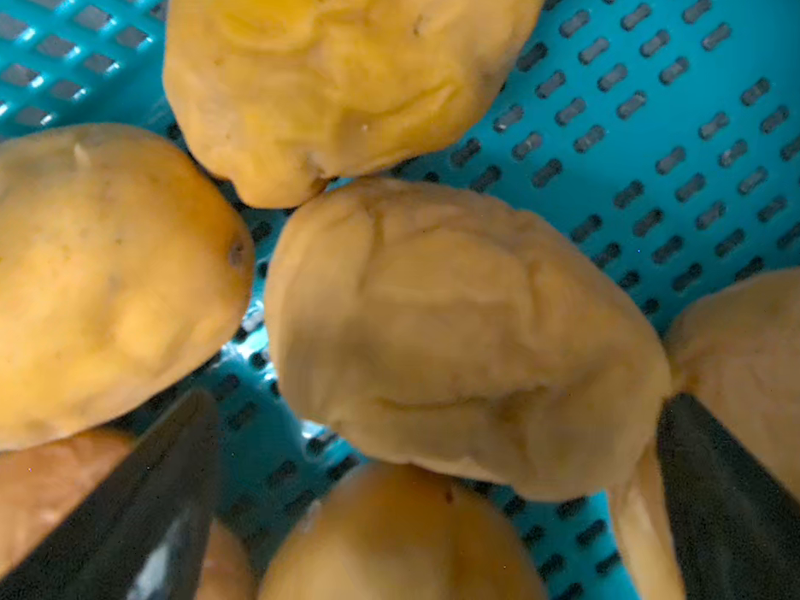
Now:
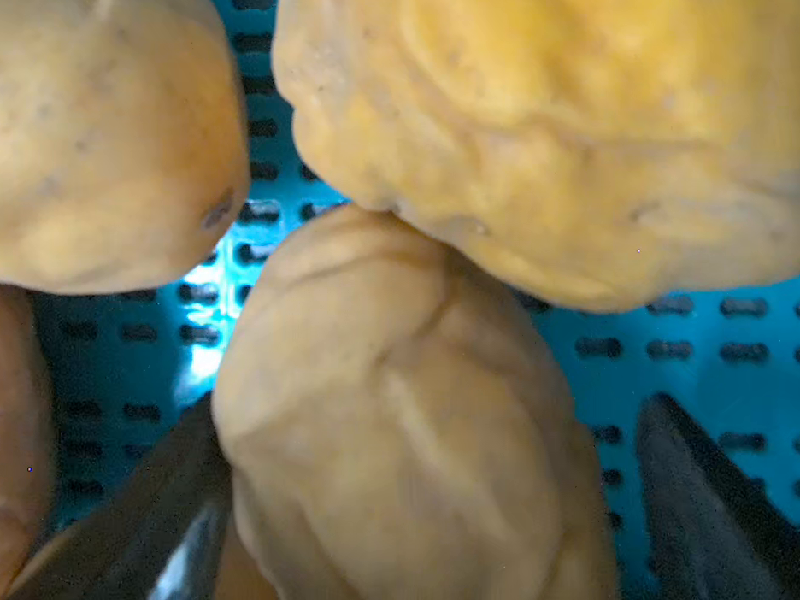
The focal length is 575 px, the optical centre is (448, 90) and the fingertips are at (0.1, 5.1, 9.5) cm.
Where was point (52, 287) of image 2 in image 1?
[158, 378]
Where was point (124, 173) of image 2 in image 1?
[156, 244]
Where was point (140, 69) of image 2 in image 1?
[128, 177]
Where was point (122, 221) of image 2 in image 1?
[173, 284]
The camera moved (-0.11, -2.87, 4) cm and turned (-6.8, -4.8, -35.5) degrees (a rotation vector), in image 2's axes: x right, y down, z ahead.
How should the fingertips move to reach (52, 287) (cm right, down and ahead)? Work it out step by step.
Match in image 1: (158, 378)
Lens distortion: small
Corrected for the turn = (158, 378) rotated by (6.8, 4.8, 35.5) degrees = (138, 103)
Shift in y = 103 - 287 = -184 px
Pixels from centre = 103 - 90 = 13 px
Depth = (focal length * move down - pixels from centre * move ahead) / shift = (575 * (-2.87) - 13 * 4) / (-184) = (-1650.25 - 52) / (-184) = -1702.25 / (-184) = 9.3 cm
Right of the camera ≈ -6.4 cm
Down from the camera ≈ 3.0 cm
From the fingertips = (right, down, depth) - fingertips = (-6.4, 3.0, 9.3) - (0.1, 5.1, 9.5) = (-6.5, -2.1, -0.2) cm
Between the fingers? no
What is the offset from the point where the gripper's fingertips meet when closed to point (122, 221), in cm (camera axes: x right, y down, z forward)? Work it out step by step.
Match in image 1: (173, 284)
Lens distortion: small
Corrected for the turn = (173, 284) rotated by (6.8, 4.8, 35.5) degrees = (193, 40)
Shift in y = 40 - 221 = -181 px
Pixels from centre = 40 - 90 = -50 px
Depth = (focal length * move down - pixels from centre * move ahead) / shift = (575 * (-2.87) - (-50) * 4) / (-181) = (-1650.25 - (-200)) / (-181) = -1450.25 / (-181) = 8.0 cm
Right of the camera = (x - centre x) * depth / focal length = (122 - 448) * 8.0 / 575 = -4.5 cm
Down from the camera = (y - centre y) * depth / focal length = (221 - 90) * 8.0 / 575 = 1.8 cm
From the fingertips = (right, down, depth) - fingertips = (-4.5, 1.8, 8.0) - (0.1, 5.1, 9.5) = (-4.6, -3.3, -1.5) cm
Between the fingers? no
